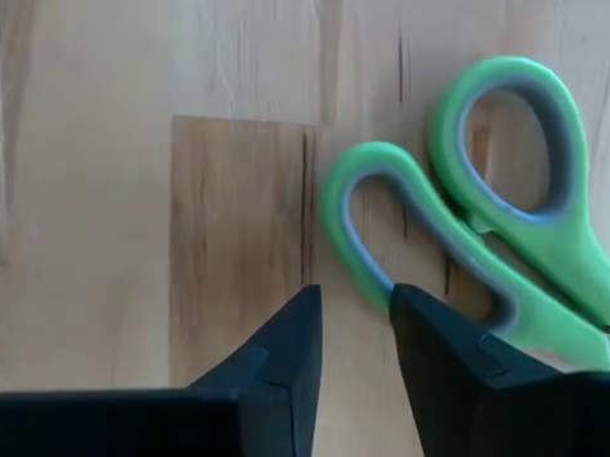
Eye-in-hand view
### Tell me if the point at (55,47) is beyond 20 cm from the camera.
No.

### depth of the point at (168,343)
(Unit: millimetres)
115

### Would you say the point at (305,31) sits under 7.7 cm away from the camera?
No.

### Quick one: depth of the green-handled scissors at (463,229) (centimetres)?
10.3

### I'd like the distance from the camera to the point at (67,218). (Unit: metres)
0.110

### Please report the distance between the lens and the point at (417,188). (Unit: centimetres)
10.2

